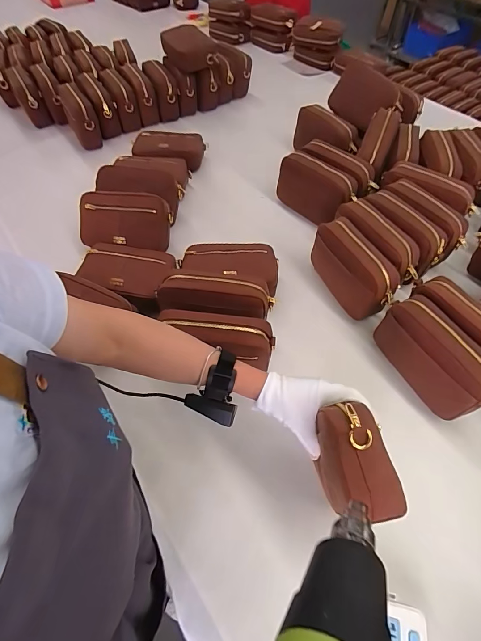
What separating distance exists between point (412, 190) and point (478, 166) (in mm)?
196

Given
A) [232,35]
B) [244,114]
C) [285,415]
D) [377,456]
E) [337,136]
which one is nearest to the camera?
[377,456]

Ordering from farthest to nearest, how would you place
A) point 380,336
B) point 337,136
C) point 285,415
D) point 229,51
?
1. point 229,51
2. point 337,136
3. point 380,336
4. point 285,415

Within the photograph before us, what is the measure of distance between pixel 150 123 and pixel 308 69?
695mm

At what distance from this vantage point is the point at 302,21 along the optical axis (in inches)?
49.22

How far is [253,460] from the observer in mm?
534

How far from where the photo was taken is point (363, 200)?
709mm

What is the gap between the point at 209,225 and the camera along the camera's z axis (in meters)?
0.85

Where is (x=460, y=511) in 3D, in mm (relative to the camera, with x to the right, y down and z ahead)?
(328, 285, 502)

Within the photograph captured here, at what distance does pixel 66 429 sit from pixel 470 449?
58.7 centimetres

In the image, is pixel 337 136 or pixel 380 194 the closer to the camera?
pixel 380 194

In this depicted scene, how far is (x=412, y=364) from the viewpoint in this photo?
562mm

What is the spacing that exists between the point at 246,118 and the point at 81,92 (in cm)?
52.5

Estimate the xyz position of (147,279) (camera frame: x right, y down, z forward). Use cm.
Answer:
(-18.4, -8.1, 66.6)

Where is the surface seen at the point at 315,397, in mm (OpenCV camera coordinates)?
(95, 98, 428)

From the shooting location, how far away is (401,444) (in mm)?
558

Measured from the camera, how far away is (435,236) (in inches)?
25.15

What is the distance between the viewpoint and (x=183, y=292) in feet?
1.88

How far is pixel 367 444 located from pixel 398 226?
47.6 cm

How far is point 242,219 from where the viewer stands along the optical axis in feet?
2.82

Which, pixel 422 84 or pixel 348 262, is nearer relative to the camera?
pixel 348 262

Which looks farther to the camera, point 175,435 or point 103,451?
point 175,435

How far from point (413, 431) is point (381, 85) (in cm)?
105.1
